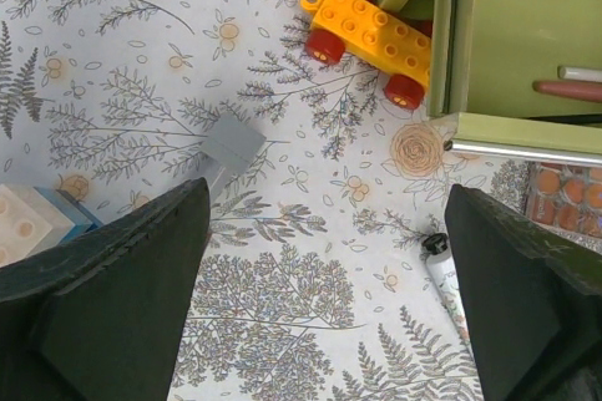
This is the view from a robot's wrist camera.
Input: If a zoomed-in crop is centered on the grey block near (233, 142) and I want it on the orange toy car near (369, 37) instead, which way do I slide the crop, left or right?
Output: right
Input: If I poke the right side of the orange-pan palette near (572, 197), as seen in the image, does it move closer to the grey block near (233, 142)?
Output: yes
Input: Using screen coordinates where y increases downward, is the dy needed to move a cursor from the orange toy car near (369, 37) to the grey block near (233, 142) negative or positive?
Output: positive
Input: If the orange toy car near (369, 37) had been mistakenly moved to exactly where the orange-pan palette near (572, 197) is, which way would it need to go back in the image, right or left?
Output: left
